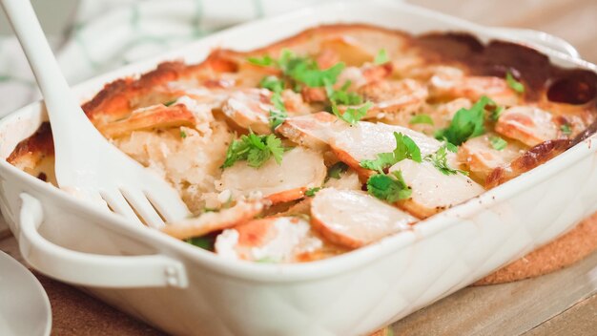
A straight line from the baking dish handle @ [92, 262] to the sliced potato @ [272, 241] would be 8 centimeters long.
The distance from the camera to the sliced potato @ [272, 241] is 54 centimeters.
The scene depth at the herb sprig @ [254, 150] is 62 centimeters.
